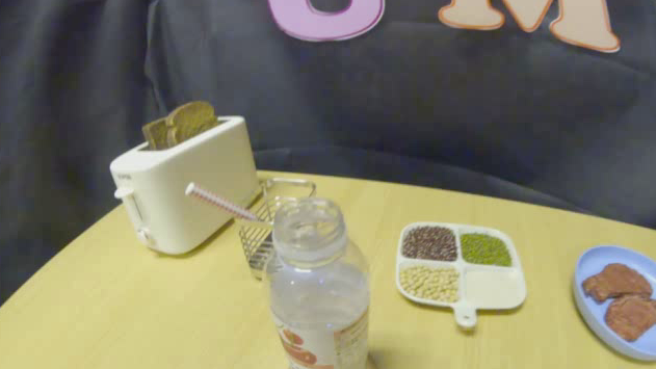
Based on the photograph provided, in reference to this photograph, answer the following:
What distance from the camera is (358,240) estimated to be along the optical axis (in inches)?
17.51

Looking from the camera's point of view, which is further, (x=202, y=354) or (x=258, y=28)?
(x=258, y=28)

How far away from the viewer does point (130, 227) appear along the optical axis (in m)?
0.562

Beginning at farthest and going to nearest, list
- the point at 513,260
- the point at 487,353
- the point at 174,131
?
the point at 174,131 > the point at 513,260 > the point at 487,353

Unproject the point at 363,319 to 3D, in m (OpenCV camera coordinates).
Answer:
(0.020, 0.088, 0.180)

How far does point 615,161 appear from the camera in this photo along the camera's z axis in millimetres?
464

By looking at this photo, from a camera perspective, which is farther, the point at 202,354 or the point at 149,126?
the point at 149,126

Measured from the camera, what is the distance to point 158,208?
16.62 inches

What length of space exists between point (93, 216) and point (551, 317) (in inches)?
42.40

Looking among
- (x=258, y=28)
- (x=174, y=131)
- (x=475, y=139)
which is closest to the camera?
(x=174, y=131)

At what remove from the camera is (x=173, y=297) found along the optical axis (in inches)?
14.86

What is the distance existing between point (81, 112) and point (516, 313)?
1057mm

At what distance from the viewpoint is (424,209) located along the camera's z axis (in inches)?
19.63

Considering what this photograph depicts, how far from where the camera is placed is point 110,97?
813mm

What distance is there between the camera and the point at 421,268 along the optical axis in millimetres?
357

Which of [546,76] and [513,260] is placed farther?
[546,76]

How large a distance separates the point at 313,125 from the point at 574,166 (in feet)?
1.880

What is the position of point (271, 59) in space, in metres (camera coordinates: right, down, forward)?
(-0.133, -0.351, 0.767)

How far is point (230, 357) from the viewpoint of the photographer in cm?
28.7

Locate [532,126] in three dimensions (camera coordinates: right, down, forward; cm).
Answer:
(36.6, -14.5, 54.2)

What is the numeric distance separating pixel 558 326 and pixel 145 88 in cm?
115.3

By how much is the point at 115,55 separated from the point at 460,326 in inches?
42.63

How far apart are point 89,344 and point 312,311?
1.187ft
